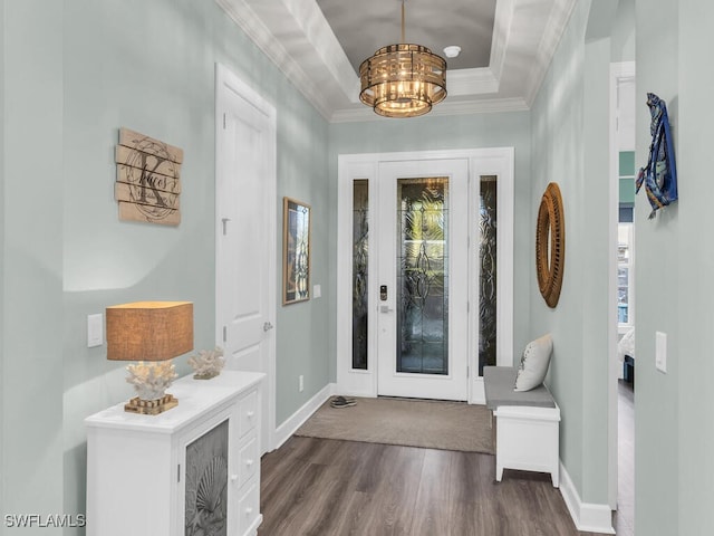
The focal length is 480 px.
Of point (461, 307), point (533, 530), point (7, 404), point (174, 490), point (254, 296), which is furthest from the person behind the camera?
point (461, 307)

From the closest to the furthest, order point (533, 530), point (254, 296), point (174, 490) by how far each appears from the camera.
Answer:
point (174, 490) < point (533, 530) < point (254, 296)

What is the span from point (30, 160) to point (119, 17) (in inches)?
32.6

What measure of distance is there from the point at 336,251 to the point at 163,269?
276 centimetres

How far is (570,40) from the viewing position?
276 centimetres

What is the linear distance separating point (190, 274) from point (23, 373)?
3.49ft

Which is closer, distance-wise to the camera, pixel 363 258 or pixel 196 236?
pixel 196 236

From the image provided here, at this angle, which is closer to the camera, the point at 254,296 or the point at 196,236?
the point at 196,236

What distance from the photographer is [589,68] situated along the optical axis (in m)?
2.48

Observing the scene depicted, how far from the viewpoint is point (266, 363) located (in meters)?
3.34

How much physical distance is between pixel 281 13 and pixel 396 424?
124 inches

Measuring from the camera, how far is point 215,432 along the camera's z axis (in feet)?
6.23

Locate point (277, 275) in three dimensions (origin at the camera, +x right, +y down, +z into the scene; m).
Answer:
(-0.58, 0.05, 3.53)

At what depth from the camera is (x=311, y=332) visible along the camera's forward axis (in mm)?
4355

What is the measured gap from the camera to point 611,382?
2555 millimetres

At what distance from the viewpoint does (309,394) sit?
14.0 feet

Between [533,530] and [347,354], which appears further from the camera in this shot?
[347,354]

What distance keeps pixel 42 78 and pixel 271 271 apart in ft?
6.81

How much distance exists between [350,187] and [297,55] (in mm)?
1560

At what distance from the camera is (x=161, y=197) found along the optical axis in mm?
2156

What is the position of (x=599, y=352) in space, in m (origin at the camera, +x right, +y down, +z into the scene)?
(1.27, 0.44, 2.51)

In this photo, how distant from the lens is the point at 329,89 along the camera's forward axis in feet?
13.9

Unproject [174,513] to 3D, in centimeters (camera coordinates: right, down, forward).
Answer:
(-61, 82, 161)
